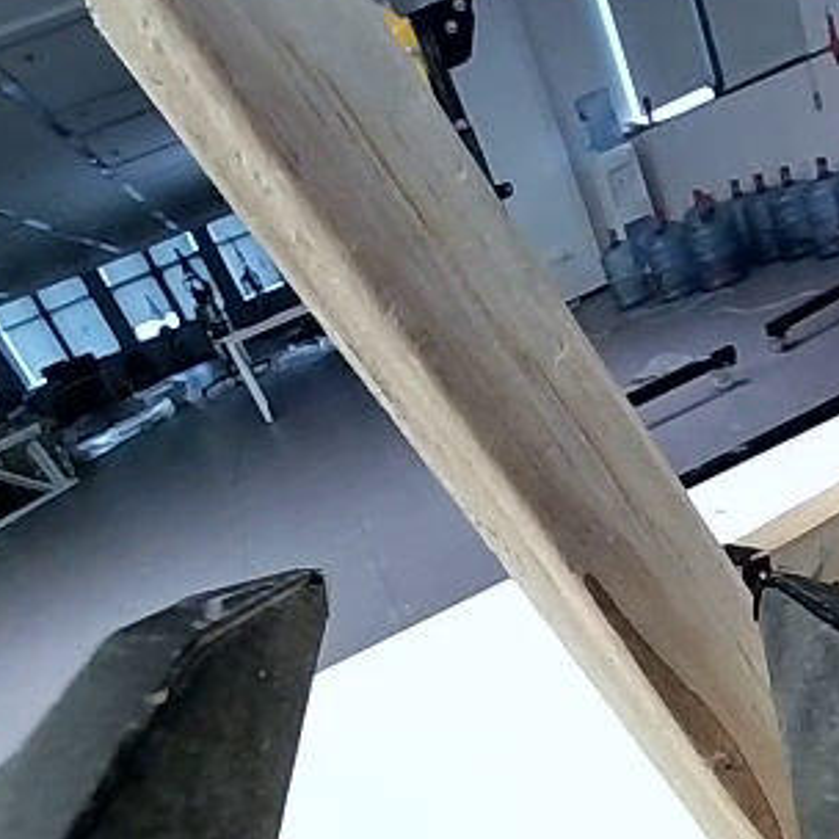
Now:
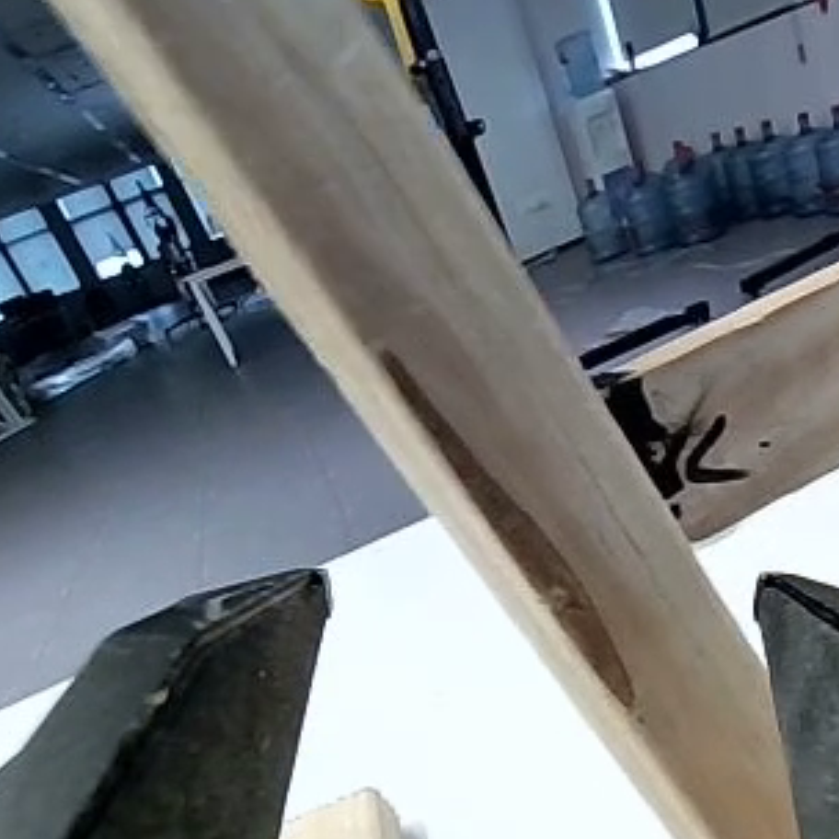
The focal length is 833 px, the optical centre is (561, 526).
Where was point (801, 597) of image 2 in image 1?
on the gripper
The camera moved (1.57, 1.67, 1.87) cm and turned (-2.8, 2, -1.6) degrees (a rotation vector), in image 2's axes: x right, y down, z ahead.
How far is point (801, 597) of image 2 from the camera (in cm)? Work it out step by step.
Match in image 1: it moves with the camera, so can't triangulate
Estimated depth ~ 8.8 cm
